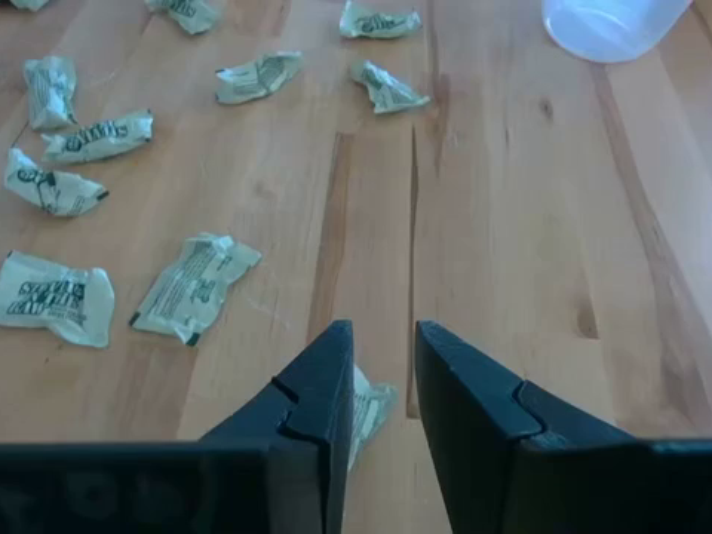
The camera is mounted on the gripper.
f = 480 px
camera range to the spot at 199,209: 23.6 cm
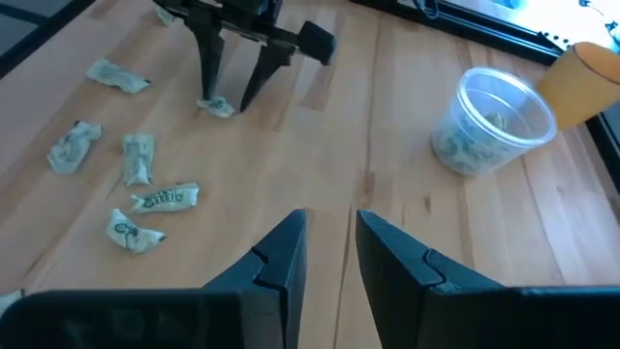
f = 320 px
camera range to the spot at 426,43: 51.6 cm
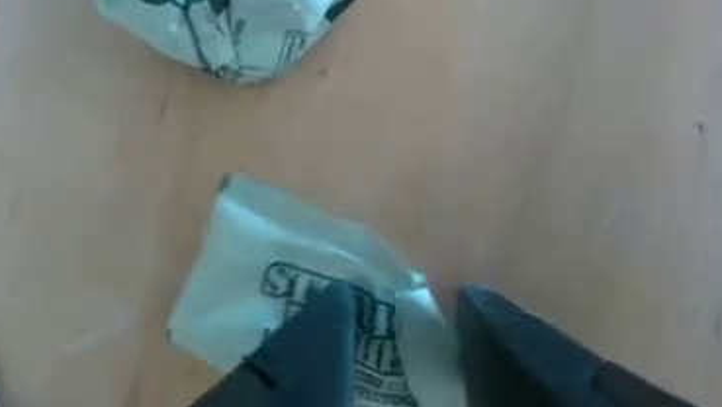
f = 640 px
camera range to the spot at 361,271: 10.6 cm
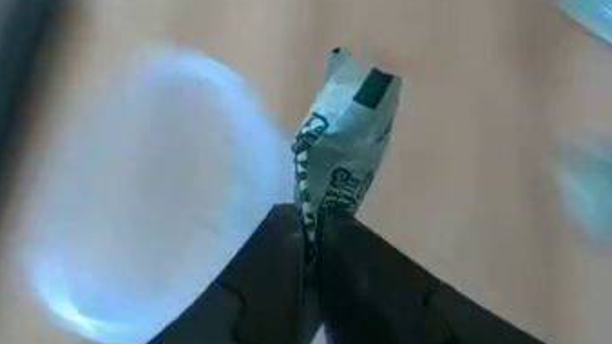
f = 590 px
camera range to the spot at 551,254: 21.3 cm
